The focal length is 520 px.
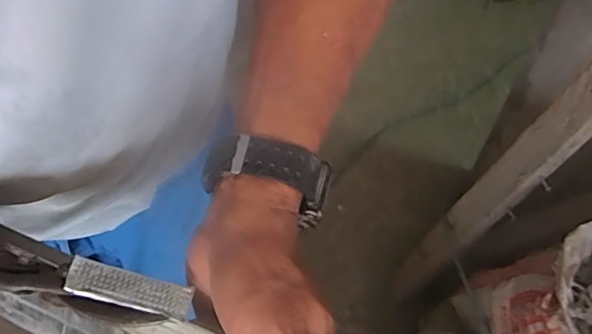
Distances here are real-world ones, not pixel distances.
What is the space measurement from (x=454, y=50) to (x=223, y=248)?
5.912 feet

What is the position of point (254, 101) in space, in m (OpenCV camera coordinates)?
(-0.024, -0.037, 0.300)

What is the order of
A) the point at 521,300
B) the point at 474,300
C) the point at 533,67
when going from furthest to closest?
the point at 533,67, the point at 474,300, the point at 521,300

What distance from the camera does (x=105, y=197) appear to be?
1.339ft

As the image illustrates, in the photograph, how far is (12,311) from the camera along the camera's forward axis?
0.309m

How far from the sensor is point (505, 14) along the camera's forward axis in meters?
2.042

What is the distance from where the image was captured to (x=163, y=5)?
251 mm

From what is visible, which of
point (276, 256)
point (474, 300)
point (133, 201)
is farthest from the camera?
point (474, 300)

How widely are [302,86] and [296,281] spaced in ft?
0.348

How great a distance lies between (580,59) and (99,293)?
101.8 centimetres

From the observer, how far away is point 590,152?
1.037 metres

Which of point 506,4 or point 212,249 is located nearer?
point 212,249

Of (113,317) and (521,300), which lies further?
(521,300)

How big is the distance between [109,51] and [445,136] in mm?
1562

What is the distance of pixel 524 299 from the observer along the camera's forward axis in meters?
0.854

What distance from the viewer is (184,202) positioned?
0.501 metres

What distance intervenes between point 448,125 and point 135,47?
1585mm

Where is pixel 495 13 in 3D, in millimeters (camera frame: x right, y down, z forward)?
(759, -579, 2055)

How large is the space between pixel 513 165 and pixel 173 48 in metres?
0.804

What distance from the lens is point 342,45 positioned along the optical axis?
299mm

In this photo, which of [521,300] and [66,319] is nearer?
[66,319]

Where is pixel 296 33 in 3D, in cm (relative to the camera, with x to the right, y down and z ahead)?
(0.0, -7.3, 29.5)

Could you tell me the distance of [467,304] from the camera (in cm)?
99.9
